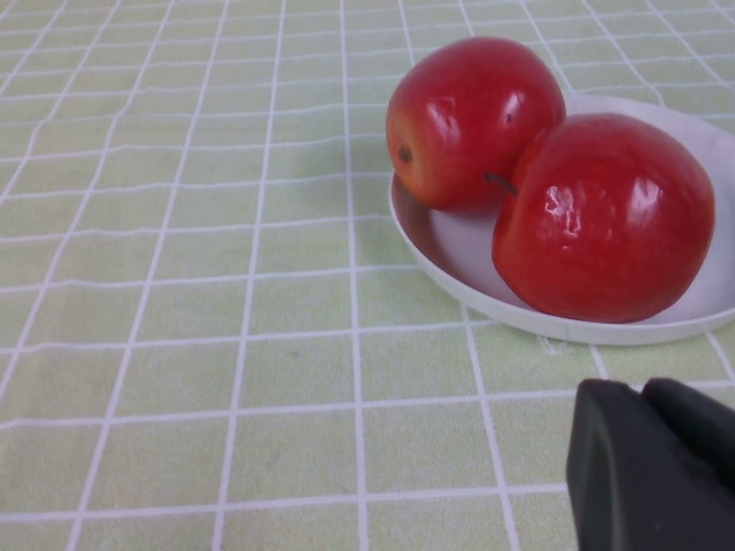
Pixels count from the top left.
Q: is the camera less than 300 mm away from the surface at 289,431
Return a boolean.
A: True
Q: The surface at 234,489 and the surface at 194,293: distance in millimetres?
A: Roughly 108 mm
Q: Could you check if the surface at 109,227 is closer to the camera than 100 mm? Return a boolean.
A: False
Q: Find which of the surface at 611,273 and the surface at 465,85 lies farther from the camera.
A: The surface at 465,85
